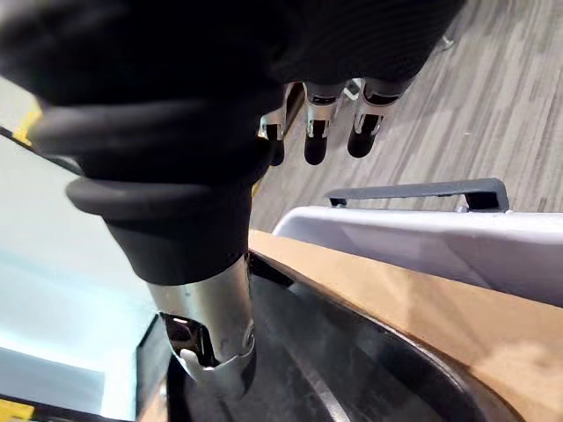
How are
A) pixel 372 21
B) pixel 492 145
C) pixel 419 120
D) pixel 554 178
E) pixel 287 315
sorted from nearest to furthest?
pixel 372 21, pixel 287 315, pixel 554 178, pixel 492 145, pixel 419 120

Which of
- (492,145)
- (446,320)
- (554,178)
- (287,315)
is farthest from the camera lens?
(492,145)

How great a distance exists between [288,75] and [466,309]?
15.7 cm

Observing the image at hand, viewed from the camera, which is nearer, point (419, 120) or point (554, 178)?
point (554, 178)

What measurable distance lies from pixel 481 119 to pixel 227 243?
107.3 centimetres

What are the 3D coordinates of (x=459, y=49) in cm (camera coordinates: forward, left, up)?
(108.1, -76.3, 70.6)

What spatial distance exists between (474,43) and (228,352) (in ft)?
4.734

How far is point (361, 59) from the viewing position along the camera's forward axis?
0.244ft

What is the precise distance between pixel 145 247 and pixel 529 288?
25.7cm

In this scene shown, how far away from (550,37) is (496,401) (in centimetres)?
118.7

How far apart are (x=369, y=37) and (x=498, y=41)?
1.311m

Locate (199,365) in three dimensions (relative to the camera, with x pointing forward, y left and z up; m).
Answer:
(0.084, 0.024, -0.045)

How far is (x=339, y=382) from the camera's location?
15.3 cm

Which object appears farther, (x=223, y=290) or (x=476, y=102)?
(x=476, y=102)

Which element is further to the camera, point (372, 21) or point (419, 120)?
point (419, 120)

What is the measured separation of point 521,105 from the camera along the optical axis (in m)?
0.753

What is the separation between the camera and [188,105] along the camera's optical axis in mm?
44

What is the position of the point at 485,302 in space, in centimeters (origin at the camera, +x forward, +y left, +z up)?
(14.3, -11.5, -4.4)

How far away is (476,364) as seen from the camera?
131 millimetres

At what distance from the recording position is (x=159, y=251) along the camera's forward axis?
0.062 metres

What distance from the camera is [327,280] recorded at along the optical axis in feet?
0.735

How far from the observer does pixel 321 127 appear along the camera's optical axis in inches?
7.00

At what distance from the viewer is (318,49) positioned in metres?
0.065
